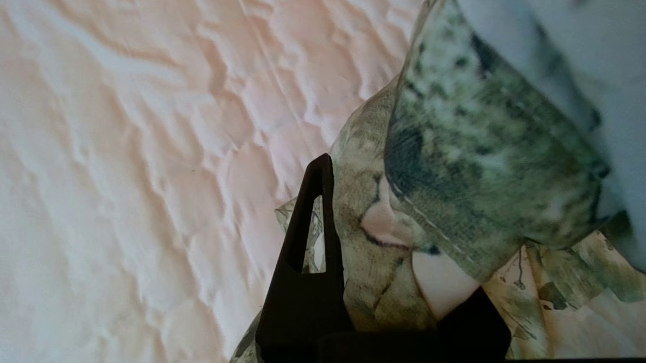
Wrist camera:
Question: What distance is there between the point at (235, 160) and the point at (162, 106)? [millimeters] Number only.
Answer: 103

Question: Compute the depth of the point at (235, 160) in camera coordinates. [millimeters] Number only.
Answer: 389

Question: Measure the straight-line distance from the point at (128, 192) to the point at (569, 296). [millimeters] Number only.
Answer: 482

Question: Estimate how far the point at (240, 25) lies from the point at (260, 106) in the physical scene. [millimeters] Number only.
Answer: 94

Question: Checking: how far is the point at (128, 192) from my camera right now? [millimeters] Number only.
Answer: 391

